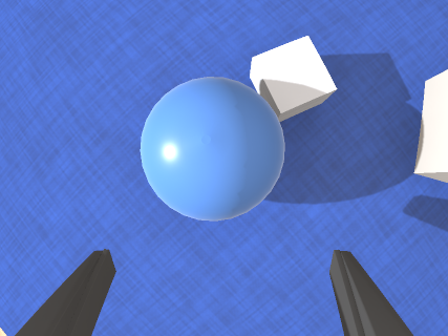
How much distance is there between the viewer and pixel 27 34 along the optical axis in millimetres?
202

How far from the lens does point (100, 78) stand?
19.8 cm

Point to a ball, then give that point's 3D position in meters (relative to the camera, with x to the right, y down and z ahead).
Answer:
[212, 148], at (-0.004, -0.007, 0.126)

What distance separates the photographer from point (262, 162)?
0.133 m

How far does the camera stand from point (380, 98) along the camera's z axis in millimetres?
191

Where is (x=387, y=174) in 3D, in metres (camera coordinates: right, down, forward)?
(0.098, 0.002, 0.188)

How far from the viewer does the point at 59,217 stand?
0.195 m

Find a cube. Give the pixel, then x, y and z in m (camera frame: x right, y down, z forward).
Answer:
(292,78), at (0.033, -0.044, 0.161)

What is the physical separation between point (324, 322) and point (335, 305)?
0.51 inches

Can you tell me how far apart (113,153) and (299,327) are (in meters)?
0.153

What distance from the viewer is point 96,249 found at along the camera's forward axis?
19.3 centimetres

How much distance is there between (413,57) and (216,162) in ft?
0.518

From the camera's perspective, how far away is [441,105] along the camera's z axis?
0.545 ft

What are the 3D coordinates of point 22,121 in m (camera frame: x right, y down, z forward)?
(-0.133, -0.034, 0.199)

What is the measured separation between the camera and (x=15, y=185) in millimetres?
197
